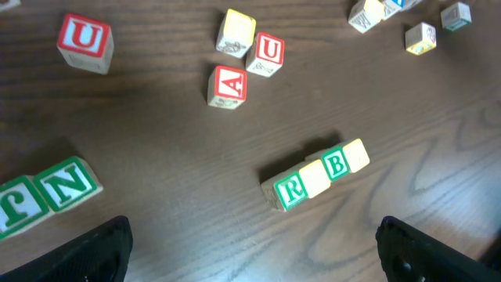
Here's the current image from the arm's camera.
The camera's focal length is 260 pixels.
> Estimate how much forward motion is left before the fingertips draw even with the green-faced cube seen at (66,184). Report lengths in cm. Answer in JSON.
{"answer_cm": 7.1}
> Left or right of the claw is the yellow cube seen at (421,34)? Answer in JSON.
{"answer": "right"}
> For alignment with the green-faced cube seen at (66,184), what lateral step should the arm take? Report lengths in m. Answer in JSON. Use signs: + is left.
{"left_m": 0.127}
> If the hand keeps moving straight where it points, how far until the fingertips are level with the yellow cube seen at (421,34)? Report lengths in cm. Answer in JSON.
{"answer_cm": 32.9}
